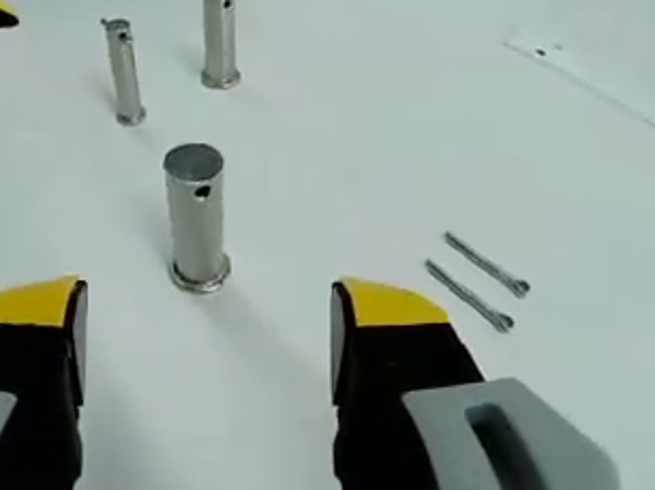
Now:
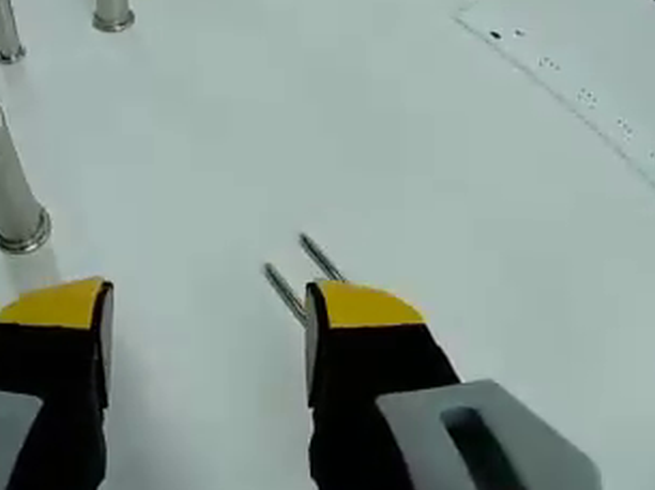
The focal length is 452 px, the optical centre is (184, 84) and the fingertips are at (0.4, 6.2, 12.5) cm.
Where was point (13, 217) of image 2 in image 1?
[206, 257]
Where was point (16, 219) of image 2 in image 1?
[207, 259]
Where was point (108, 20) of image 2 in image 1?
[217, 78]
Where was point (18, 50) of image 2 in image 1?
[140, 111]
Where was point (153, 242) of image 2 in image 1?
[301, 273]
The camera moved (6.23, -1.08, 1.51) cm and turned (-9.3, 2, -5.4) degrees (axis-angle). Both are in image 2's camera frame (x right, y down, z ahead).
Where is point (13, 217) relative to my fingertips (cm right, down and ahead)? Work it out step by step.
Match in image 1: (206, 257)
Lens distortion: too large to triangulate
Depth by eye ≈ 15.5 cm
Right of the camera ≈ -6.3 cm
Down from the camera ≈ 5.0 cm
From the fingertips = (right, down, depth) - fingertips = (-6.3, 5.0, 15.5) - (0.4, 6.2, 12.5) = (-6.7, -1.2, 3.0) cm
Between the fingers? no
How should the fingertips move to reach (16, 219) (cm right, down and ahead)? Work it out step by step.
Match in image 1: (207, 259)
Lens distortion: too large to triangulate
Depth by eye ≈ 15.6 cm
Right of the camera ≈ -6.3 cm
Down from the camera ≈ 5.1 cm
From the fingertips = (right, down, depth) - fingertips = (-6.3, 5.1, 15.6) - (0.4, 6.2, 12.5) = (-6.7, -1.1, 3.1) cm
Between the fingers? no
